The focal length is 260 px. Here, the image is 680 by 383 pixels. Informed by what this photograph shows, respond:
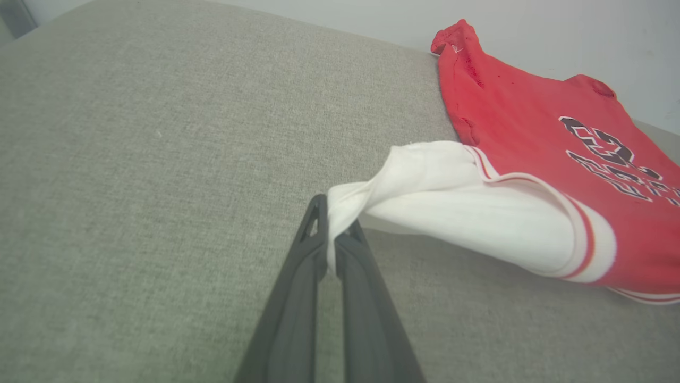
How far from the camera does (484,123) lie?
0.776 ft

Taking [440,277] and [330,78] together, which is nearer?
[440,277]

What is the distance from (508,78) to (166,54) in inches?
14.24

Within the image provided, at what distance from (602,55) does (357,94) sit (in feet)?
1.936

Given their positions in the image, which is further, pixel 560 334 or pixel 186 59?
pixel 186 59

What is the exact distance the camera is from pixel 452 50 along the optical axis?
1.031ft

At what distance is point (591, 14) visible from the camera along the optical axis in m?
0.428

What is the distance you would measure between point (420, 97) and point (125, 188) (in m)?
0.243

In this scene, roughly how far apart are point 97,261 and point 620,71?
841 mm

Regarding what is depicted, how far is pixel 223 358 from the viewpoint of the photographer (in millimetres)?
109

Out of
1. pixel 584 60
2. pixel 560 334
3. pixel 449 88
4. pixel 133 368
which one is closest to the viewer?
pixel 133 368

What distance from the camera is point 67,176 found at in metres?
0.141

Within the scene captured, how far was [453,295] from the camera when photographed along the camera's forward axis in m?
0.141

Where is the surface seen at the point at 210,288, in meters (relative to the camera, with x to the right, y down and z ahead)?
(-0.061, 0.050, 0.122)

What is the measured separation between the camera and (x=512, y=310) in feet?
0.466

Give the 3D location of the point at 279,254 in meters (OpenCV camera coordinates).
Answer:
(-0.031, 0.038, 0.136)

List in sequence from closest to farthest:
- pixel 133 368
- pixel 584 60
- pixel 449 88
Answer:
pixel 133 368 → pixel 449 88 → pixel 584 60

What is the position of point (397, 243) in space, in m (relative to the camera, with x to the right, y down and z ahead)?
(0.035, 0.036, 0.152)

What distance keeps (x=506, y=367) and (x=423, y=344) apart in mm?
46

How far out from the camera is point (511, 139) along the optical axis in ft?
0.743

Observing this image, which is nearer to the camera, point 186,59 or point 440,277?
point 440,277

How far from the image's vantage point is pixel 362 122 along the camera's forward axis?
20.8cm

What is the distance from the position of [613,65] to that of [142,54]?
792 mm
